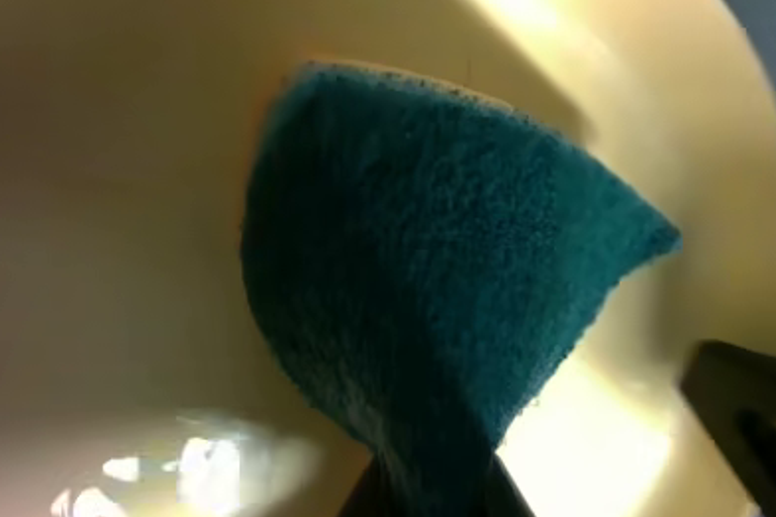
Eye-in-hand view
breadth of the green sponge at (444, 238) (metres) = 0.049
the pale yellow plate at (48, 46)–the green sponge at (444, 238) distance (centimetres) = 5.3
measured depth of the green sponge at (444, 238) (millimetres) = 80
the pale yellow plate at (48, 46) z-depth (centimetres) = 7.6
